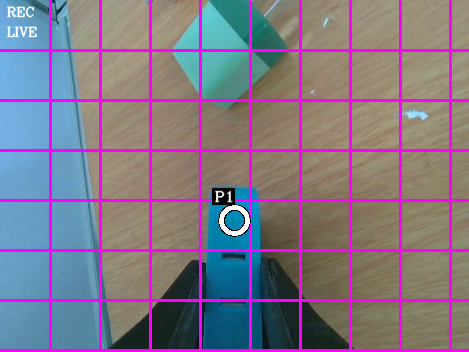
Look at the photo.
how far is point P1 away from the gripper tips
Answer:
20 millimeters
